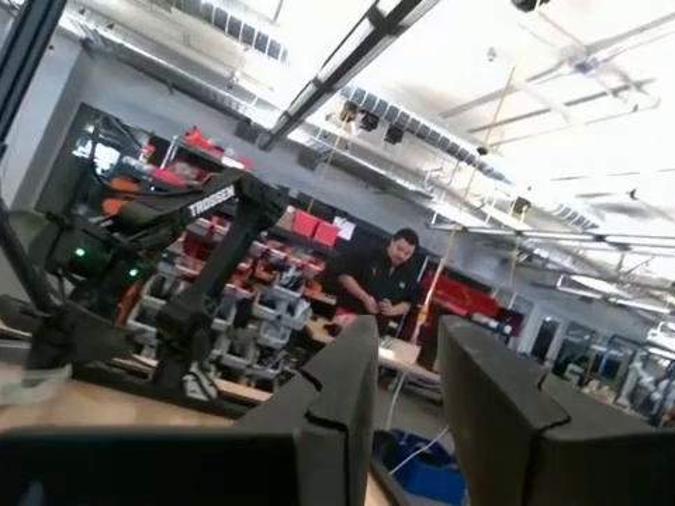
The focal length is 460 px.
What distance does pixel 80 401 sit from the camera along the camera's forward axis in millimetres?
653

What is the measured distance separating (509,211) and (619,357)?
7.250 feet

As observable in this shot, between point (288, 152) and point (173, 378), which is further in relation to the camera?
point (288, 152)

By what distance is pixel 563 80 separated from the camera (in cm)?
332.9

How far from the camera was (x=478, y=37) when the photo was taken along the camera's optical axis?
10.672ft

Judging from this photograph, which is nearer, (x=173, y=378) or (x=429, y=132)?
(x=173, y=378)

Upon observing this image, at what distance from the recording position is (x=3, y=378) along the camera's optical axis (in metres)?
0.58

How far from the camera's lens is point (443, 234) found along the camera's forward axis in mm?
5453

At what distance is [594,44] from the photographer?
2.93 meters

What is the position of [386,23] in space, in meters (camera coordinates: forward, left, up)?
(2.828, -0.307, 1.436)

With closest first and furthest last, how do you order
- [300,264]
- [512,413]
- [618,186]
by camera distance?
[512,413] → [300,264] → [618,186]

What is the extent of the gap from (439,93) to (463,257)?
2.08m

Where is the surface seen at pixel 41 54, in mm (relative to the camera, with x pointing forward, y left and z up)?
(669, 421, 284)

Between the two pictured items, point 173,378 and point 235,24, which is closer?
point 173,378

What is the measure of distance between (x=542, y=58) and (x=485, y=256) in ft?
8.86

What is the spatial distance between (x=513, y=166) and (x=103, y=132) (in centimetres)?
441.6

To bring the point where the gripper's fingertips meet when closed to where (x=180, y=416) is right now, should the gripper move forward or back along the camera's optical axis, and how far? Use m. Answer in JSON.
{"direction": "forward", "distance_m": 0.609}

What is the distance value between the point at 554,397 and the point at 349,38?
3.82 metres

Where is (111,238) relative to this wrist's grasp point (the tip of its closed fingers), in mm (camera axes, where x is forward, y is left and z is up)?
(479, 299, 38)

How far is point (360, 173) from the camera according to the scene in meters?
5.37

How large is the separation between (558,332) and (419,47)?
3698 millimetres

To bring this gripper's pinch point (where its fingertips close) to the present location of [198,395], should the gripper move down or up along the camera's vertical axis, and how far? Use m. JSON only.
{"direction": "down", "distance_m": 0.222}

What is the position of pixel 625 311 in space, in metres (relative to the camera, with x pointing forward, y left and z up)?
(5.414, -3.561, -0.721)

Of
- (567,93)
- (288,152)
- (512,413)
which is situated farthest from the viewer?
(288,152)

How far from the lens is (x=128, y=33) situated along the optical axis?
4.83 meters

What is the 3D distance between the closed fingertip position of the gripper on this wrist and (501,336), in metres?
2.87

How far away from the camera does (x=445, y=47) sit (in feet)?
11.48
